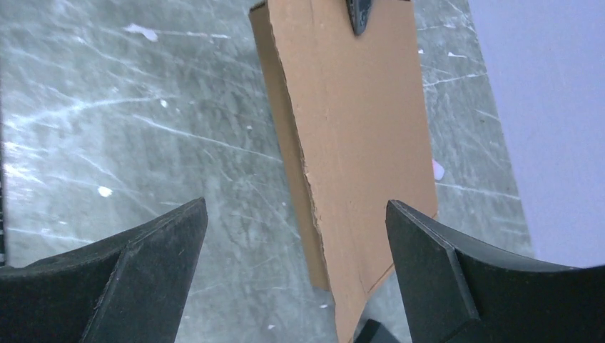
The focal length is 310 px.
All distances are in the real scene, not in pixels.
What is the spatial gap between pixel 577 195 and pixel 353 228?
45.2 centimetres

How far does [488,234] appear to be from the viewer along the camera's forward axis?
0.51 metres

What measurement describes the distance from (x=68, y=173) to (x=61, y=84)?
0.286 ft

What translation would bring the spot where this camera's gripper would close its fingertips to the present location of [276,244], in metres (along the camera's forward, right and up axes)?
(0.205, -0.030, -0.067)

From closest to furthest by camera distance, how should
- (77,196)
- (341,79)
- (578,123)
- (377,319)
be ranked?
(341,79)
(77,196)
(377,319)
(578,123)

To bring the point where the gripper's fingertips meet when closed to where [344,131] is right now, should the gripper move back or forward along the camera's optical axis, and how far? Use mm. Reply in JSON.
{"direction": "forward", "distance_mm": 102}

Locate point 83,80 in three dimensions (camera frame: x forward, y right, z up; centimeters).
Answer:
(30.3, -22.2, 8.9)

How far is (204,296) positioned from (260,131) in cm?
19.1

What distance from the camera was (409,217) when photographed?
117 mm

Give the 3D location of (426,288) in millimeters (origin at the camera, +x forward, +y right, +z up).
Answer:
(100, 39, -38)

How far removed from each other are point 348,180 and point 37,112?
0.29 m

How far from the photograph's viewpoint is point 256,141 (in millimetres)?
367

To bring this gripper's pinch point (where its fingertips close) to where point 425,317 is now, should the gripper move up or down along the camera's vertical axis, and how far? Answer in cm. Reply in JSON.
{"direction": "down", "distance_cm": 3.0}

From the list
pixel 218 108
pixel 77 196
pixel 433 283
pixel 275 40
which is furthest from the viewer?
pixel 218 108

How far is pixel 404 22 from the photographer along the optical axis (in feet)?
1.07

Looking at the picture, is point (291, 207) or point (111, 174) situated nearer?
point (111, 174)

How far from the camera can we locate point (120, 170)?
0.30m

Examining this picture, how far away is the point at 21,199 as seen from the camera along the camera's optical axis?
10.50 inches

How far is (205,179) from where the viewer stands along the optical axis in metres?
0.34

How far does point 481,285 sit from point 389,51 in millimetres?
277

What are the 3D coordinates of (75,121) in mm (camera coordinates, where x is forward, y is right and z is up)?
(294, -223, 46)

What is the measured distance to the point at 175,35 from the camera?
0.35m

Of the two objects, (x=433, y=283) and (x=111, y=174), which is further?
(x=111, y=174)

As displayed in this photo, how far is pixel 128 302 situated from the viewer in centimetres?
8.5

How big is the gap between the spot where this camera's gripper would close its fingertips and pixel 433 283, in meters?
0.07

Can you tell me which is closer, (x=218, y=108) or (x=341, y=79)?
(x=341, y=79)

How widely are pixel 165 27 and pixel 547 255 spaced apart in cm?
68.0
